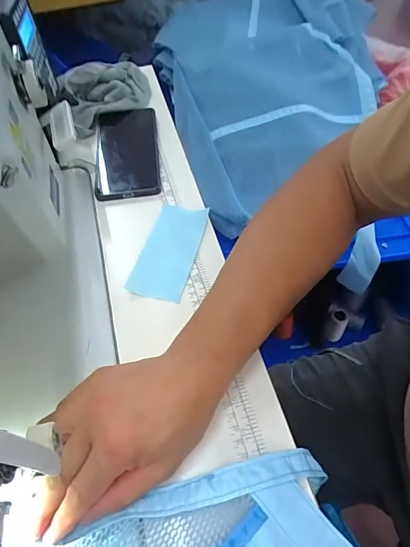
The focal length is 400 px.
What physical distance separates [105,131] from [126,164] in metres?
0.09

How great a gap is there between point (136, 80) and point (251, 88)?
1.398ft

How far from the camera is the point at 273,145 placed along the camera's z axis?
761 millimetres

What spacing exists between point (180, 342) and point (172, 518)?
119 millimetres

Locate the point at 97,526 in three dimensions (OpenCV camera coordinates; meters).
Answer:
(-0.073, 0.172, 0.268)

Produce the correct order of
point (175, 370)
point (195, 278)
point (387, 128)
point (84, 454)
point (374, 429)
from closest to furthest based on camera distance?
point (84, 454) → point (175, 370) → point (387, 128) → point (195, 278) → point (374, 429)

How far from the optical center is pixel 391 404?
0.45 meters

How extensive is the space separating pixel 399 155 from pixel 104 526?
1.116 feet

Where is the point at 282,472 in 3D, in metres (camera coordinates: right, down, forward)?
(0.055, 0.141, 0.279)

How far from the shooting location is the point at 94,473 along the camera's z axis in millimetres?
246

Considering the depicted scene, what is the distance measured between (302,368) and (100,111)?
0.43 m

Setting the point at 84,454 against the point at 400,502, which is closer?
the point at 84,454

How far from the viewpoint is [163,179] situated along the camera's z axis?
48.5 cm

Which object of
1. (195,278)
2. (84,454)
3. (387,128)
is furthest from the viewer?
(195,278)

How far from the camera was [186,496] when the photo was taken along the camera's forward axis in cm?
27.2

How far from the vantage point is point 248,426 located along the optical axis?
0.31 meters

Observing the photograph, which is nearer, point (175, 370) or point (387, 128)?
point (175, 370)

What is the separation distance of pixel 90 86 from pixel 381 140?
428mm

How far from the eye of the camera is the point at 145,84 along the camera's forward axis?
0.58 meters

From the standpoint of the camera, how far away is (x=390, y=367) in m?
0.46

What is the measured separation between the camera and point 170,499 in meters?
0.27

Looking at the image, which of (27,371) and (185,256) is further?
(185,256)

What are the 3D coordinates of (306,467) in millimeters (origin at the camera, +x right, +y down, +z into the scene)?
(74, 142, 288)
